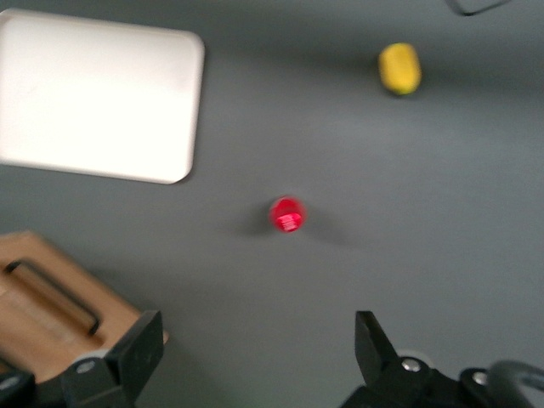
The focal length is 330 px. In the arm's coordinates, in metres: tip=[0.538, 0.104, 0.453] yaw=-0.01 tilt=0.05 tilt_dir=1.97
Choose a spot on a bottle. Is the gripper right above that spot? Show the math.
Bottle: pixel (288, 215)
Where the gripper would land: (276, 216)
Offset right in the picture ≈ 0.021 m
Offset up in the picture ≈ 0.003 m
Picture right, in the arm's axes = (cos(yaw), sin(yaw)) = (cos(-0.01), sin(-0.01)) = (1.000, -0.010)
Picture up, in the arm's axes = (-sin(yaw), cos(yaw)) = (0.010, 1.000)
Move = offset right * picture right + offset up * picture up = 0.021 * (1.000, -0.010) + 0.003 * (0.010, 1.000) = (0.021, 0.003) m
New position = tip + move = (0.538, 0.104) + (0.021, 0.003) = (0.559, 0.107) m
Distance to move = sqrt(0.021^2 + 0.003^2) = 0.021 m
Lined up (within 0.02 m)? 0.021 >= 0.02, so no
